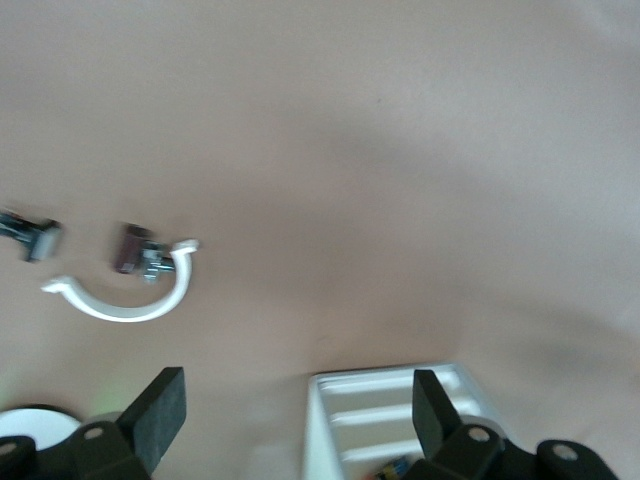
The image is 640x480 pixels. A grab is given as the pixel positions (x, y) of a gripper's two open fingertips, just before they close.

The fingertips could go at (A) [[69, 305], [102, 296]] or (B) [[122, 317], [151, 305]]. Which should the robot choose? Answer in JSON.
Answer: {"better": "A", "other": "finger_hits_object"}

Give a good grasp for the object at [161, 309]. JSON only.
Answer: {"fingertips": [[131, 298], [142, 323]]}

